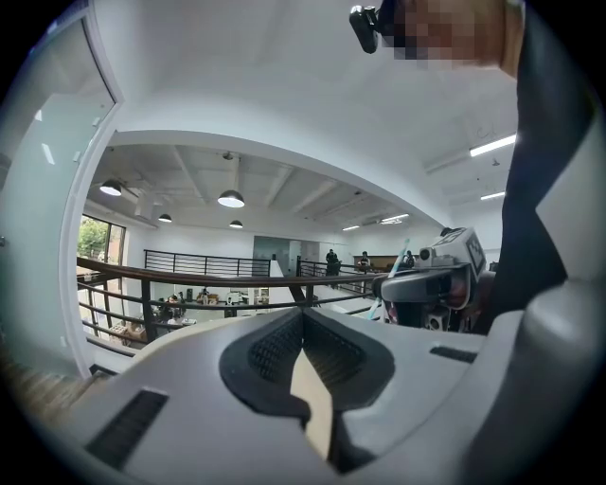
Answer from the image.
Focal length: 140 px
The distance between the lens and the surface at (276, 141) is 115 centimetres.
The segment joining the surface at (315, 230) and the surface at (276, 141) has a length of 639 centimetres.
The camera is separated from the surface at (388, 125) by 209 centimetres.
Behind the surface at (256, 179), at a greater camera distance, sits the surface at (315, 230), by 316 centimetres.
